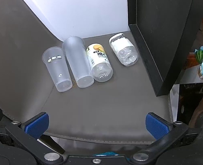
- the yellow label at (99, 61) distance from the black tray at (163, 14): 222 mm
- the white label at (121, 44) range from camera: 449 mm
- measured depth of the surface at (24, 112): 419 mm
- the yellow label at (99, 61) depth: 433 mm
- depth of the black tray at (163, 14): 320 mm
